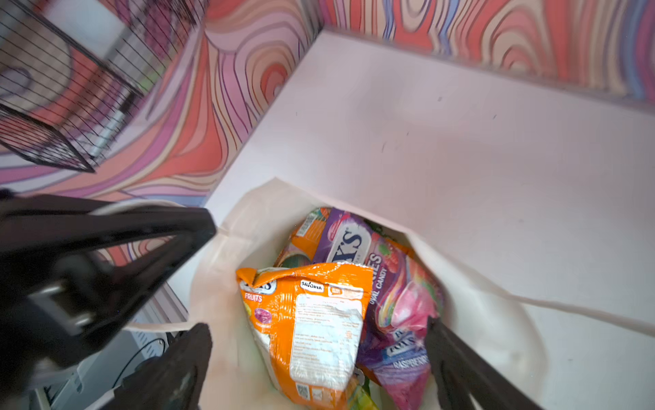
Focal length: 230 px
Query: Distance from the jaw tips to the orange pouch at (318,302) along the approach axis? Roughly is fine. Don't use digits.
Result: seven centimetres
